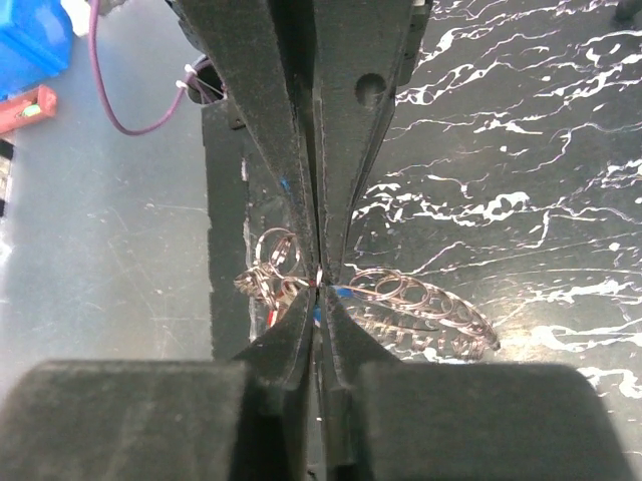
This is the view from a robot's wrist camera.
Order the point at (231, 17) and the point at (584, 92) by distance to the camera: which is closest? point at (231, 17)
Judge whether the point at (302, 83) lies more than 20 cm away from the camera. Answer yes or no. no
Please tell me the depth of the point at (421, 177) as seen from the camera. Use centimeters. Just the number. 42.1
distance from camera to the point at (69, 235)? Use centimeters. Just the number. 56.9
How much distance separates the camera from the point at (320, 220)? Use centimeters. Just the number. 13.3
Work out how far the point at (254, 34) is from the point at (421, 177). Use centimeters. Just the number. 35.6
